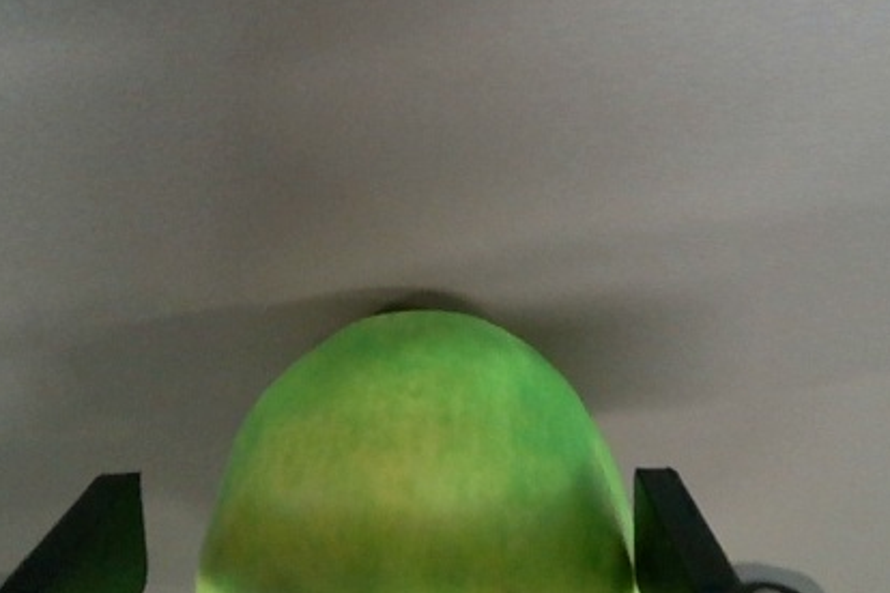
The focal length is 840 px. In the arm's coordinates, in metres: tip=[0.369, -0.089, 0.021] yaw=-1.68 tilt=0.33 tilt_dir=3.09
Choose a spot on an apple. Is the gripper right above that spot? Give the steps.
Apple: at (420, 514)
Where the gripper would land: (388, 486)
Error right in the image ≈ 0.007 m
Error up in the image ≈ 0.022 m (measured parallel to the ground, though from here the point appears below the landing spot)
Image right, in the arm's axes = (cos(yaw), sin(yaw)) = (cos(-1.68), sin(-1.68)) = (-0.109, -0.994)
Image up, in the arm's axes = (-sin(yaw), cos(yaw)) = (0.994, -0.109)
Move = error right × image right + error up × image up = 0.007 × (-0.109, -0.994) + 0.022 × (0.994, -0.109) = (0.021, -0.009) m
Target = tip + move = (0.369, -0.089) + (0.021, -0.009) = (0.390, -0.098) m
Length of the move = √(0.021² + (-0.009)²) = 0.023 m
Lined up (within 0.02 m)? 0.023 ≥ 0.02, so no
